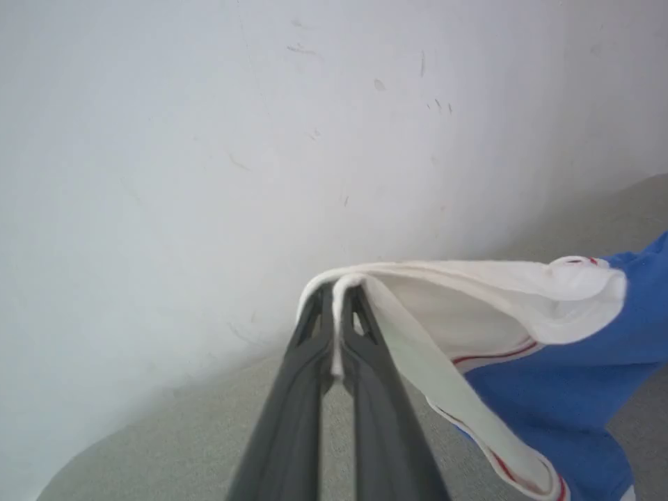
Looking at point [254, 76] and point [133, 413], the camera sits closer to point [254, 76].
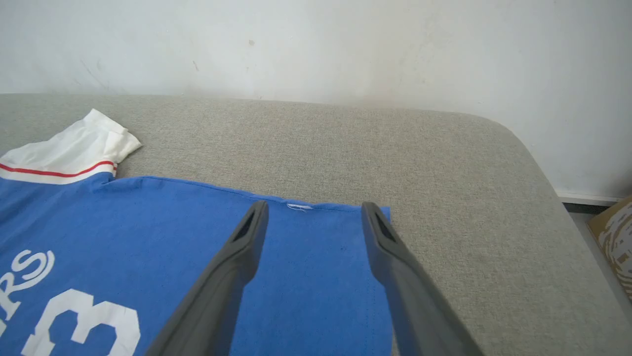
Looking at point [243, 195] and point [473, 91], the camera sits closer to point [243, 195].
